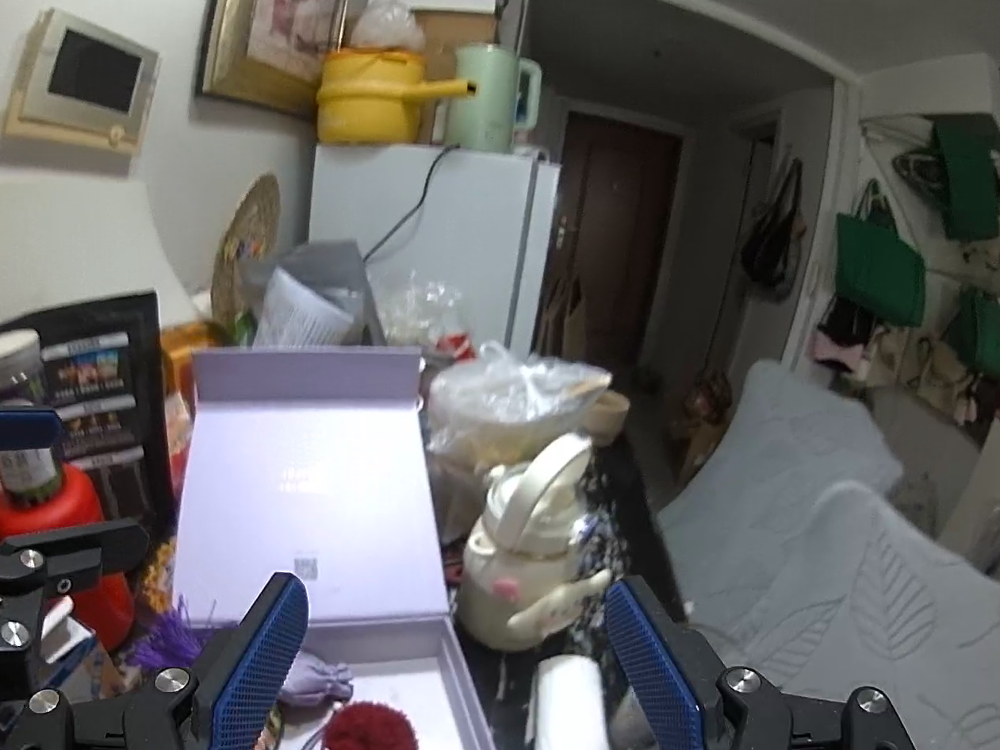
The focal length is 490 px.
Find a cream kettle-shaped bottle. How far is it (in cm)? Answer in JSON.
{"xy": [522, 590], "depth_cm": 35.9}
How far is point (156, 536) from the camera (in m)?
0.41
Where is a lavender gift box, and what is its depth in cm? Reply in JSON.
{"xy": [307, 475], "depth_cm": 41.7}
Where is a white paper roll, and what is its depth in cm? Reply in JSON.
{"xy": [571, 740], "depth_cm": 30.8}
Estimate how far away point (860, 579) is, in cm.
34.0
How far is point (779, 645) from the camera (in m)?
0.40
